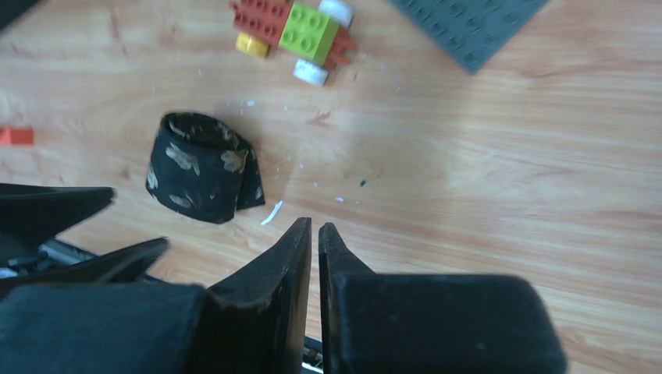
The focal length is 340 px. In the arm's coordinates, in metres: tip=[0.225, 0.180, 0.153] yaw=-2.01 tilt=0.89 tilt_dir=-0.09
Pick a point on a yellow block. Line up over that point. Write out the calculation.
Yellow block: pixel (251, 46)
Going straight down, the gripper lands at: (387, 197)
Offset right in the picture ≈ -0.109 m
Offset up in the picture ≈ 0.128 m
Picture right, in the arm's axes = (cos(yaw), sin(yaw)) = (cos(-2.01), sin(-2.01)) = (-0.425, -0.905)
Picture up, in the arm's axes = (-sin(yaw), cos(yaw)) = (0.905, -0.425)
Move = offset right × picture right + offset up × picture up = -0.109 × (-0.425, -0.905) + 0.128 × (0.905, -0.425) = (0.162, 0.044) m
Goal = tip + move = (0.225, 0.180) + (0.162, 0.044) = (0.387, 0.224) m
Distance to move = √(0.162² + 0.044²) = 0.168 m
Lined up before the move (within 0.02 m)? 0.168 ≥ 0.02, so no
